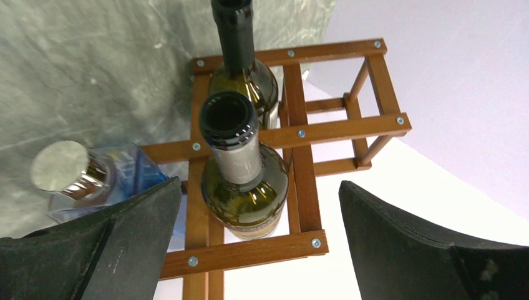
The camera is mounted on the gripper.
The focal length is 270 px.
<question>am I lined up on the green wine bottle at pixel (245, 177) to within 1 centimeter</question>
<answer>no</answer>
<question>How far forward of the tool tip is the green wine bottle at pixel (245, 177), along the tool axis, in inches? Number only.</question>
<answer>0.6</answer>
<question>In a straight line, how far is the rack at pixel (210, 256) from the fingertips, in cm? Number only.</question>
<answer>11.0</answer>
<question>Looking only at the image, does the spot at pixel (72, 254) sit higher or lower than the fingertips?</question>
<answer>lower</answer>
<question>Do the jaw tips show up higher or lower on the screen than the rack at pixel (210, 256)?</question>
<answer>higher</answer>
